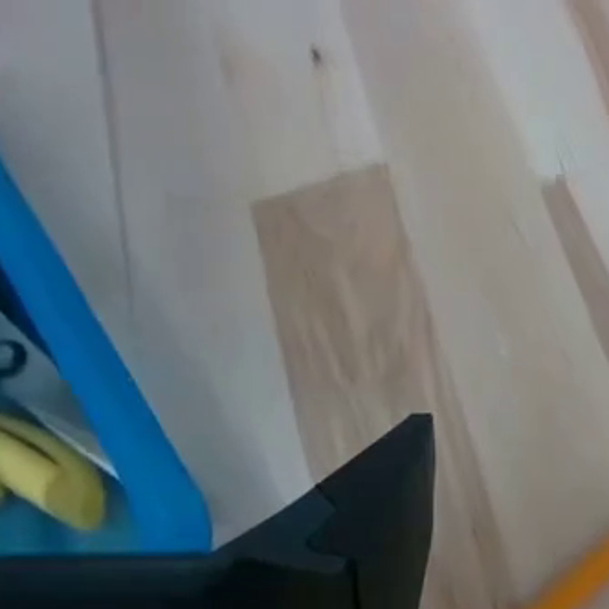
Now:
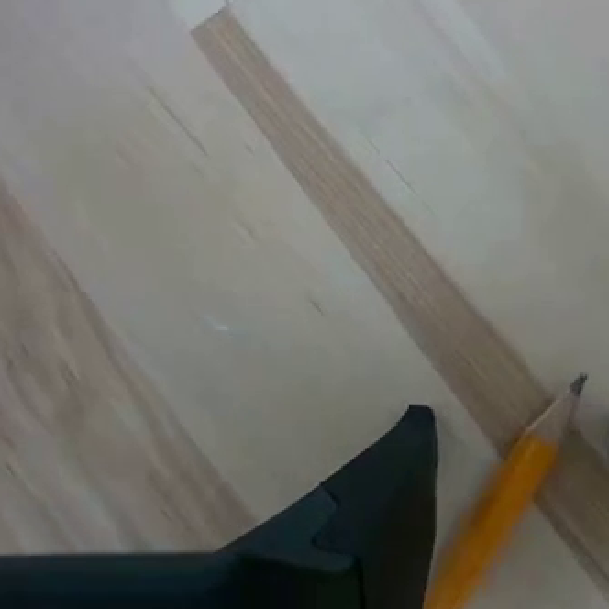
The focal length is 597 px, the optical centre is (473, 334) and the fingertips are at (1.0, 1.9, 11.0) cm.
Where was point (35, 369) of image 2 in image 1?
[384, 342]
